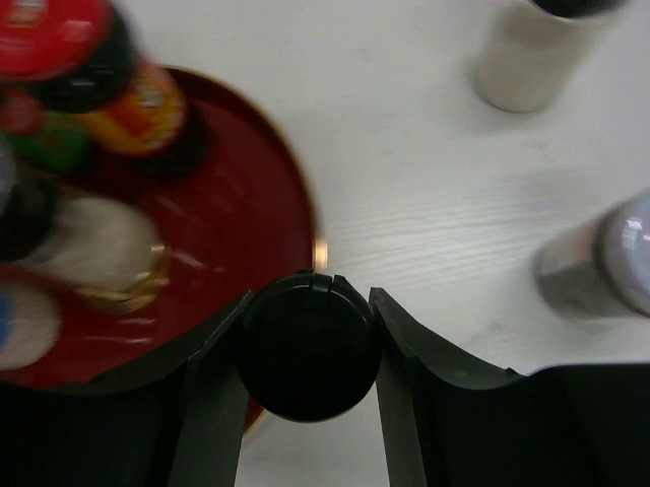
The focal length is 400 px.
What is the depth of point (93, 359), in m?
0.272
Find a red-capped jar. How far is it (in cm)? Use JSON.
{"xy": [68, 50], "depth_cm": 17.9}
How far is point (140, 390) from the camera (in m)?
0.060
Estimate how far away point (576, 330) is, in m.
0.247
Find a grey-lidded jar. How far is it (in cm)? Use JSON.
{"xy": [592, 271], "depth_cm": 18.8}
